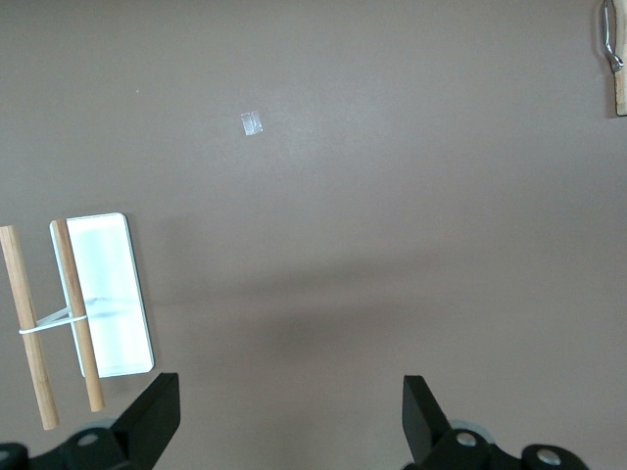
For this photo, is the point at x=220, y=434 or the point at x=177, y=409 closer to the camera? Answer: the point at x=177, y=409
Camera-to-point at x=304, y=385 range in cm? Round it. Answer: ~58 centimetres
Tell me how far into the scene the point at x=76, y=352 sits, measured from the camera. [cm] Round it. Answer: ~56 centimetres
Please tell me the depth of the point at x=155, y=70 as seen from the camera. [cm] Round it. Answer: ~51 centimetres
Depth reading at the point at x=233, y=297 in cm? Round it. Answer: ~56 centimetres
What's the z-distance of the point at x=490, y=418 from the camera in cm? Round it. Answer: ~59 centimetres
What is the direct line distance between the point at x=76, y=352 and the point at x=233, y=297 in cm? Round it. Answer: ~25 centimetres
